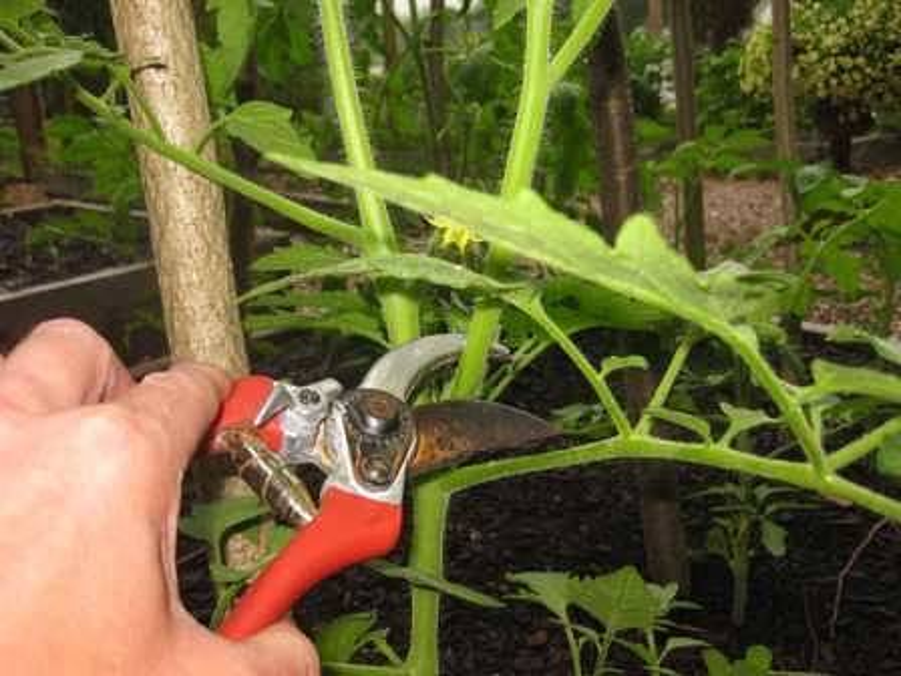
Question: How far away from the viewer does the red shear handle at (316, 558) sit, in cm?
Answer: Approximately 59.4 centimetres.

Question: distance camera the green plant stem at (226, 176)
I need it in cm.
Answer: Approximately 61.5 centimetres.

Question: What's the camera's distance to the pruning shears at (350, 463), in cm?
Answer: Approximately 60.3 centimetres.

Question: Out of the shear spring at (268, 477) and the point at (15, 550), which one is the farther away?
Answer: The shear spring at (268, 477).

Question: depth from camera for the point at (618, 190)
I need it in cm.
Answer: Approximately 87.6 centimetres.

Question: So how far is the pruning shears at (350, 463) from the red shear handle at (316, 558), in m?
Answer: Approximately 0.036 metres.

